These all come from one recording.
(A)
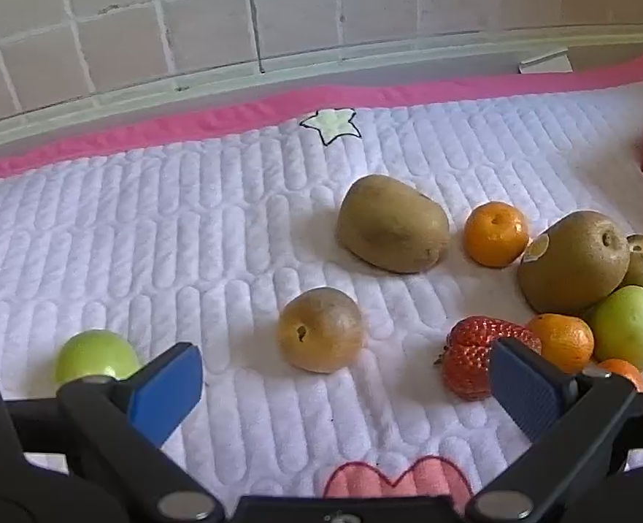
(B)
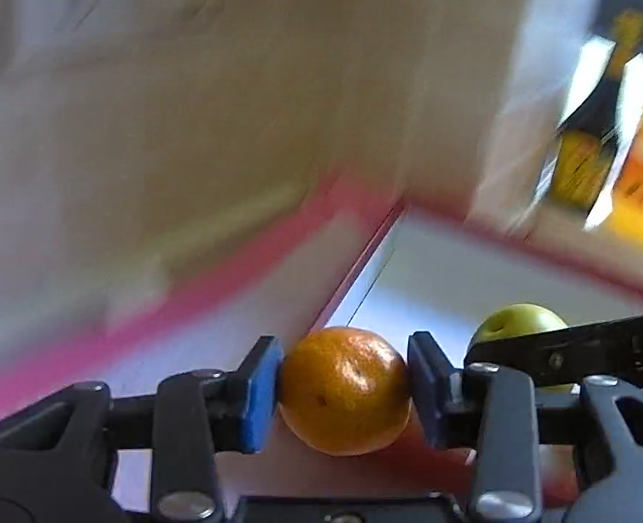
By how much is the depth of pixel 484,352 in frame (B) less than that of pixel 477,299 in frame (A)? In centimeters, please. 13.0 centimeters
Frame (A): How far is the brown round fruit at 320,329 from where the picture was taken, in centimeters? 27.1 centimeters
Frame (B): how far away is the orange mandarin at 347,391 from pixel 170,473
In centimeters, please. 6.0 centimeters
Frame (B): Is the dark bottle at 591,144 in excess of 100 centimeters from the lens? No
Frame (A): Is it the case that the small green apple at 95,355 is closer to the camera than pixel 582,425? No
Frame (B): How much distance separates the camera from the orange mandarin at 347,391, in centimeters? 12.3 centimeters
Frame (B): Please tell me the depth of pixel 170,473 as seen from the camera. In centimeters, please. 6.9 centimeters
